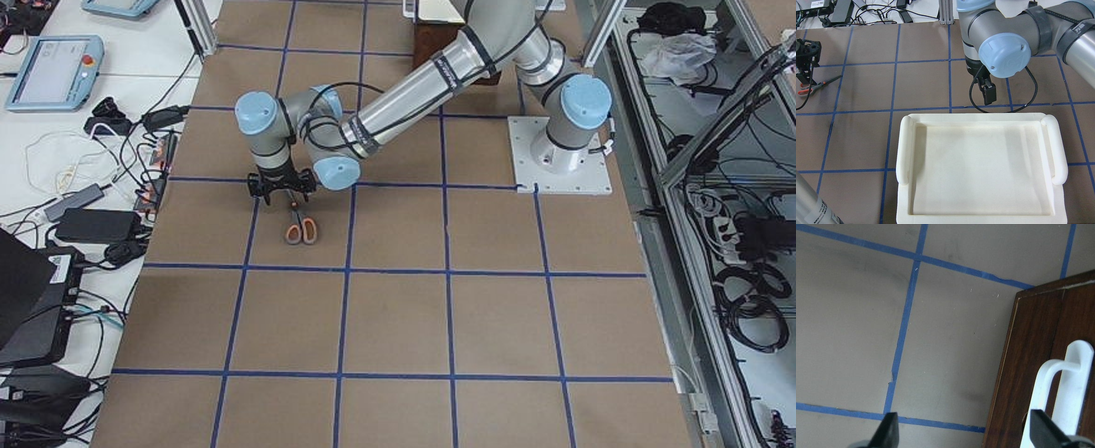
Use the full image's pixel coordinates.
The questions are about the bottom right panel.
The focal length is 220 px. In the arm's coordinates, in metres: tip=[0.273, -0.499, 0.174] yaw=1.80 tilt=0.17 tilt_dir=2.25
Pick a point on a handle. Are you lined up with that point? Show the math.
Handle: pixel (1067, 396)
Spot straight below the gripper: (937, 371)
Offset right in the picture ≈ 0.097 m
Offset up in the picture ≈ 0.004 m
Picture right, in the arm's axes = (cos(yaw), sin(yaw)) = (cos(1.80), sin(1.80)) = (-0.227, 0.974)
Picture up, in the arm's axes = (-sin(yaw), cos(yaw)) = (-0.974, -0.227)
Move = offset right × picture right + offset up × picture up = 0.097 × (-0.227, 0.974) + 0.004 × (-0.974, -0.227) = (-0.026, 0.094) m
New position = tip + move = (0.273, -0.499) + (-0.026, 0.094) = (0.247, -0.405) m
Distance to move = √((-0.026)² + 0.094²) = 0.098 m
Lined up (within 0.02 m)? 0.098 ≥ 0.02, so no
